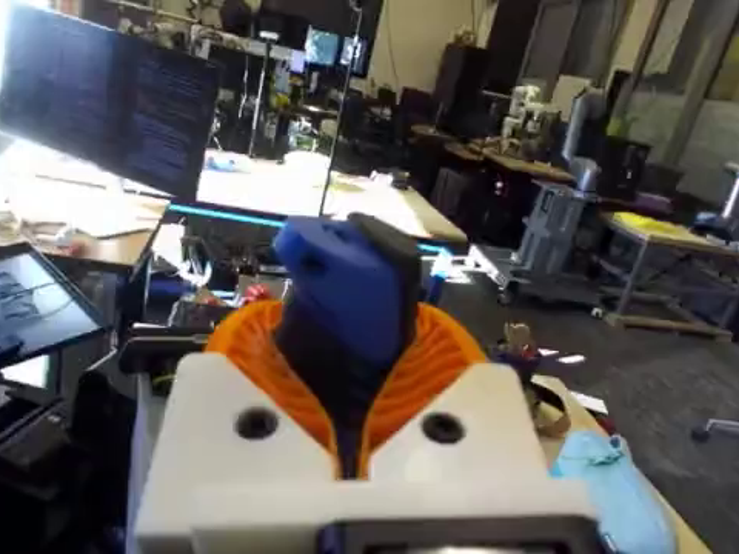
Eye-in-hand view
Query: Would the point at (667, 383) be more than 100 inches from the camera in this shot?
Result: yes
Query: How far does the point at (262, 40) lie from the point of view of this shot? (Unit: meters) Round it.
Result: Close to 5.39 meters.
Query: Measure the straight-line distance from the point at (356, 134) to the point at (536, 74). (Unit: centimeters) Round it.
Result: Straight line: 230 centimeters.
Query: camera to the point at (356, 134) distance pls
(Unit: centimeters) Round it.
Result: 697 centimeters, roughly.
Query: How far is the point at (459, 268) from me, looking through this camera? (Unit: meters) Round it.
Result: About 5.16 meters.
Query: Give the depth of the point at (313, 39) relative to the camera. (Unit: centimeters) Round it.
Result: Roughly 586 centimeters.
